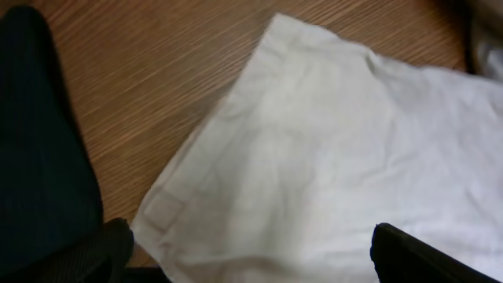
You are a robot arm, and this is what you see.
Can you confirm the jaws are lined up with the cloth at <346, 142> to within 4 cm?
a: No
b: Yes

a

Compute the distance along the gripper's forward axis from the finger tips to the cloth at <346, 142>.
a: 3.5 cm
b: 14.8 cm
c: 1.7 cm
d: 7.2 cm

b

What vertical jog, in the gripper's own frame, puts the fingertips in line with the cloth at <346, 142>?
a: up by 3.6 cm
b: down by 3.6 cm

b

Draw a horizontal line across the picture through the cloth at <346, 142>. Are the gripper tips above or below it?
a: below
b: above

a

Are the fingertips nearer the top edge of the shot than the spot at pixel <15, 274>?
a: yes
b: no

a

